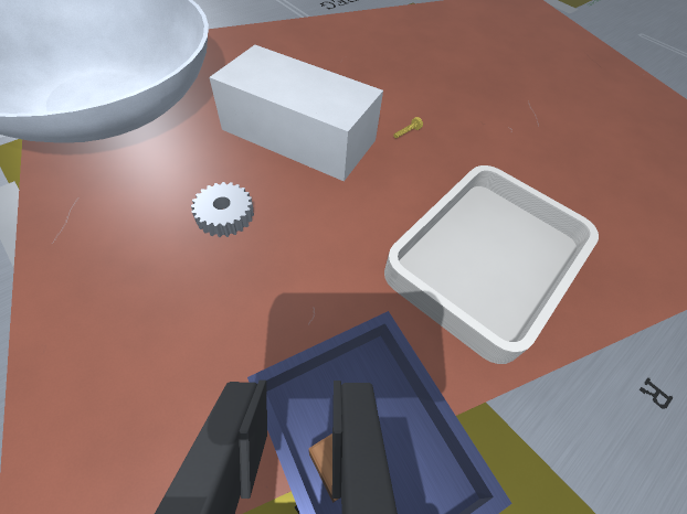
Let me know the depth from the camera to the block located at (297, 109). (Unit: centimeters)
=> 24.7cm
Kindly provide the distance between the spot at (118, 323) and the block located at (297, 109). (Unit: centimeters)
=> 16.4cm
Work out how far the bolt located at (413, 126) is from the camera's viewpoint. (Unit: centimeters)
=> 30.4cm
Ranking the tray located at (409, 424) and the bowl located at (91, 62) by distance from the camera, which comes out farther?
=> The bowl
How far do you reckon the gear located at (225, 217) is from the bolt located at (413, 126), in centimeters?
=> 16.6cm
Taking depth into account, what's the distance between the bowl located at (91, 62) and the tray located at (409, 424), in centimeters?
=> 37.6cm
